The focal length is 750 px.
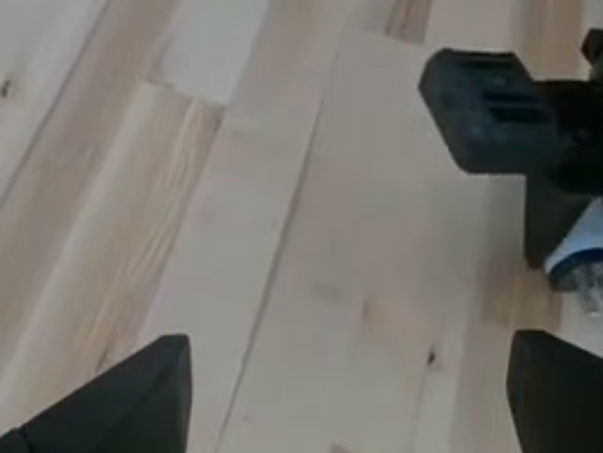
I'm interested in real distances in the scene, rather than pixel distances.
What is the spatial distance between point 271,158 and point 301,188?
0.85 inches

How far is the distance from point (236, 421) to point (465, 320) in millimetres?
113

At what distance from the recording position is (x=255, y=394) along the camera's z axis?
30.4cm

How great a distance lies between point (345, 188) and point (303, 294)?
0.062 m

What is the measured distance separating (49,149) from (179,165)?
6.0 cm

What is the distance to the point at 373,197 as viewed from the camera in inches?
14.24

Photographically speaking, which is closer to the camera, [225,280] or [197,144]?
[225,280]

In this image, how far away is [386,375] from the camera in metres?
0.317

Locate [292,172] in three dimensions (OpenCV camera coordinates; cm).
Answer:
(-0.5, -2.6, 36.1)

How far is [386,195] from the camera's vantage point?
0.364 m

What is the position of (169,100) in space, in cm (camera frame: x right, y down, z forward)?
(-6.5, -6.2, 37.0)

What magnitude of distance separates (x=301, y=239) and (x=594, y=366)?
10.06 inches

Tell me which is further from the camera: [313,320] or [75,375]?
[313,320]

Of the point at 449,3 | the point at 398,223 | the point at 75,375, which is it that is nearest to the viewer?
the point at 75,375

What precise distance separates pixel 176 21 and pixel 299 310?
0.571ft

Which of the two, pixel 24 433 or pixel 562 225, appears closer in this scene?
pixel 24 433

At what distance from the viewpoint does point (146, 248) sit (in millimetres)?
328

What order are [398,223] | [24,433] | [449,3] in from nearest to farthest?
[24,433], [398,223], [449,3]

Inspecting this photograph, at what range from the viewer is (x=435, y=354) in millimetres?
326

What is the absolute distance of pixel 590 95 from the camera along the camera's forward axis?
11.14 inches

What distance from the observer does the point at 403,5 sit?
17.02 inches

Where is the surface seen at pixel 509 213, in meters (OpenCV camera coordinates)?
(0.102, -0.006, 0.371)

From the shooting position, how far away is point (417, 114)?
393 millimetres
